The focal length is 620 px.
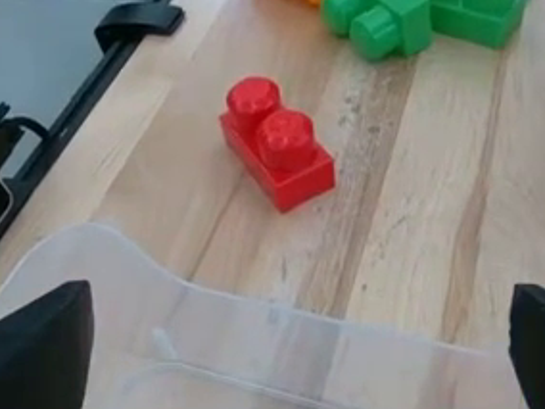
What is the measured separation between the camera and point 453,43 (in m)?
0.359

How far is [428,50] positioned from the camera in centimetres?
35.9

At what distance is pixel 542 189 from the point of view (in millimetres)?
284

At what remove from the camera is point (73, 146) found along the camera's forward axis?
35.6 cm

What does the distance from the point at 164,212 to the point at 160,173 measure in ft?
0.090

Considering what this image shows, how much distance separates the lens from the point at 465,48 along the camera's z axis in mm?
355

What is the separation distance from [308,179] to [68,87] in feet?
5.446

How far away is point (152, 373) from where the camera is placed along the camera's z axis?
255 millimetres

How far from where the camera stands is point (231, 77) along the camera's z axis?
373 millimetres

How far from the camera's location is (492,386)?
23.0 cm

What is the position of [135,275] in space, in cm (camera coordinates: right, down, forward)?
(-6.5, 3.3, 28.9)

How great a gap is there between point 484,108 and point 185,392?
8.07 inches

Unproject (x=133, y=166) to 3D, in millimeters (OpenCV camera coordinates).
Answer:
(-77, -21, 337)

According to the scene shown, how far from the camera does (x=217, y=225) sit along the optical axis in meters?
0.301

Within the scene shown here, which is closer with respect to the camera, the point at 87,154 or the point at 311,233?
the point at 311,233

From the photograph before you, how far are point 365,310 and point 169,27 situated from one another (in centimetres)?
24.7

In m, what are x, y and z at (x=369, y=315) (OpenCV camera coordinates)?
(0.040, 0.046, 0.257)

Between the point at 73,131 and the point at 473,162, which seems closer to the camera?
the point at 473,162

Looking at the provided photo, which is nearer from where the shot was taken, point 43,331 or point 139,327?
point 43,331

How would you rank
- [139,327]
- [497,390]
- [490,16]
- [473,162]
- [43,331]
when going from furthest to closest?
[490,16]
[473,162]
[139,327]
[497,390]
[43,331]

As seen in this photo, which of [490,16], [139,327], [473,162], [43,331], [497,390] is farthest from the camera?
[490,16]

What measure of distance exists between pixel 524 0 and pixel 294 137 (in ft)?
0.592

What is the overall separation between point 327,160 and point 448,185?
0.058 m
